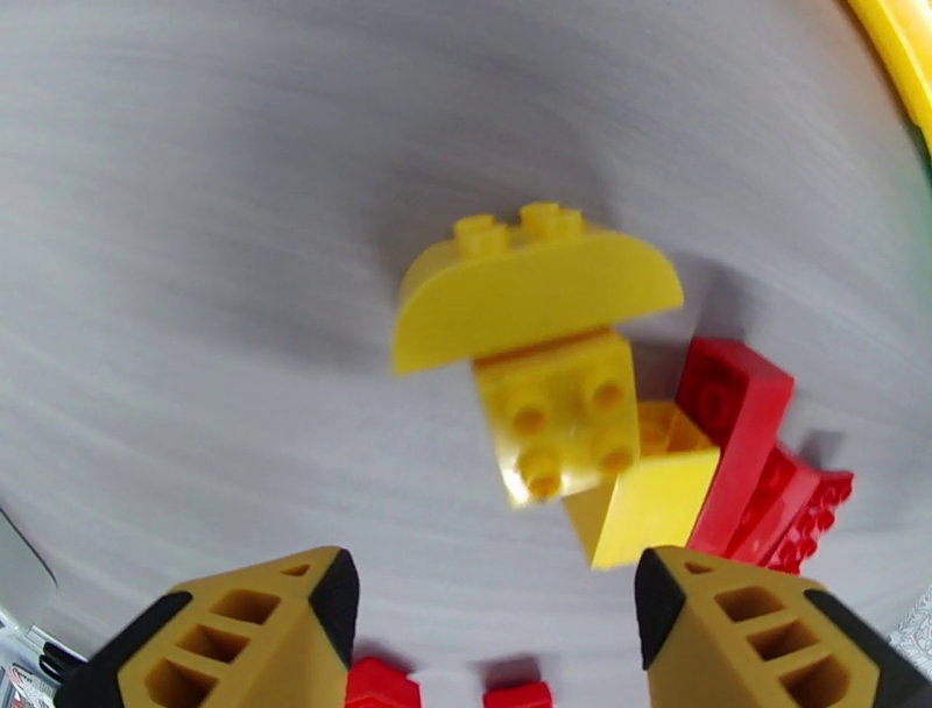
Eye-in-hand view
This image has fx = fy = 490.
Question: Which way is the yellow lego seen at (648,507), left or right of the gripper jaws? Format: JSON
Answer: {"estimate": "right"}

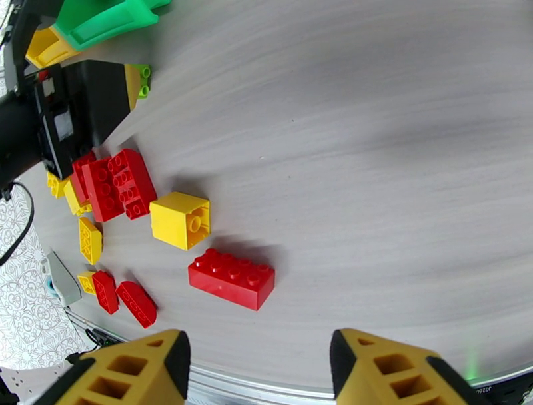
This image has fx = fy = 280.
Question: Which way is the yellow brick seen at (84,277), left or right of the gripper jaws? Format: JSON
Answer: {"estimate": "left"}

